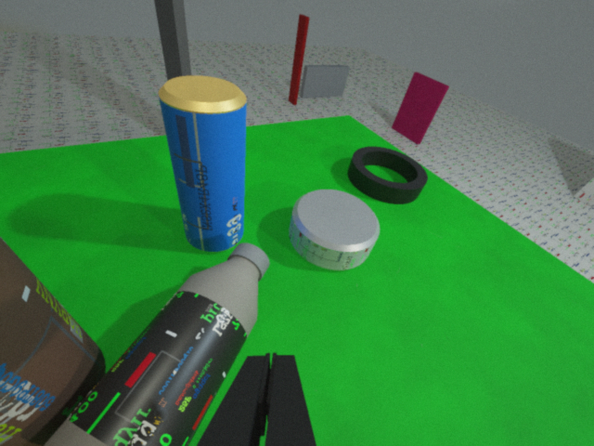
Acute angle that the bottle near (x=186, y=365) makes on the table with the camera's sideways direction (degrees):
68
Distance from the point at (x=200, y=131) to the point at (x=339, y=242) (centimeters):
13.6
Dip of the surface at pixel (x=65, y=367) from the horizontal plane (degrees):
90
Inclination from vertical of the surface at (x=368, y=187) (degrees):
0
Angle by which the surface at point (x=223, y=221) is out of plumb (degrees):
0
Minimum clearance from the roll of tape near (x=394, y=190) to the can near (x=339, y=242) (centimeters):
5.8
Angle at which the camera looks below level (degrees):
43
